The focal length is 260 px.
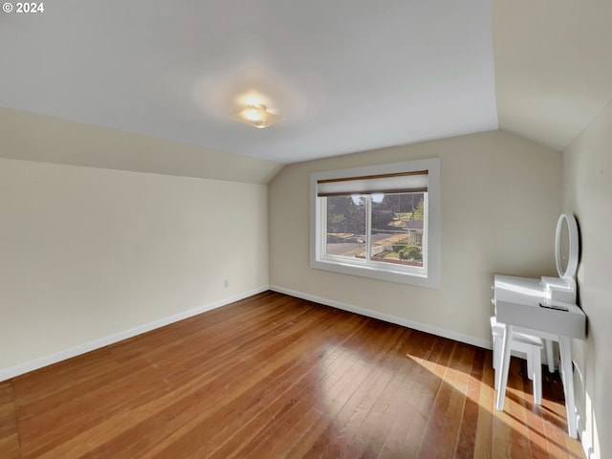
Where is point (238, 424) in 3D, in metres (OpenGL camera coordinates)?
(-0.46, -1.33, -1.74)

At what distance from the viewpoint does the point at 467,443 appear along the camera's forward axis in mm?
1578

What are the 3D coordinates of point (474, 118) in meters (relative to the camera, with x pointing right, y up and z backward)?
(1.44, 0.95, -2.18)

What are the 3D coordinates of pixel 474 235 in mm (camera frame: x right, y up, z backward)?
(1745, -64, -2641)

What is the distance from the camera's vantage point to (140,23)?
105cm

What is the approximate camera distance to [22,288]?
2311 mm

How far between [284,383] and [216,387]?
560 millimetres

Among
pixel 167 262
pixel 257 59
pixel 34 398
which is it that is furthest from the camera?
pixel 167 262

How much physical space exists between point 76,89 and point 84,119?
1.93 ft

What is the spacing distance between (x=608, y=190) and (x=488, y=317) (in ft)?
6.00

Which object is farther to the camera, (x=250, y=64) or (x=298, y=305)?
(x=298, y=305)

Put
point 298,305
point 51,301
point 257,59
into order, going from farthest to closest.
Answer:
1. point 298,305
2. point 51,301
3. point 257,59

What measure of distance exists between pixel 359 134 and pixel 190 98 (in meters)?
1.59

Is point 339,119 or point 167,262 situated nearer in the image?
point 339,119

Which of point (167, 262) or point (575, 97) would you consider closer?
point (575, 97)

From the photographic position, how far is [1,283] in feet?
7.25

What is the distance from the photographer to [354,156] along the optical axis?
11.4 feet

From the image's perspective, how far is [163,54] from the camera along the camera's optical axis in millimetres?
1268

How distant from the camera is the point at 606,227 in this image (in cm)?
124

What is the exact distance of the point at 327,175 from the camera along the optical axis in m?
3.74

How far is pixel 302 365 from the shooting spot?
7.87 feet

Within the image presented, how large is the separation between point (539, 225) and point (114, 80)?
346cm

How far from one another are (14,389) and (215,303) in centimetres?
204
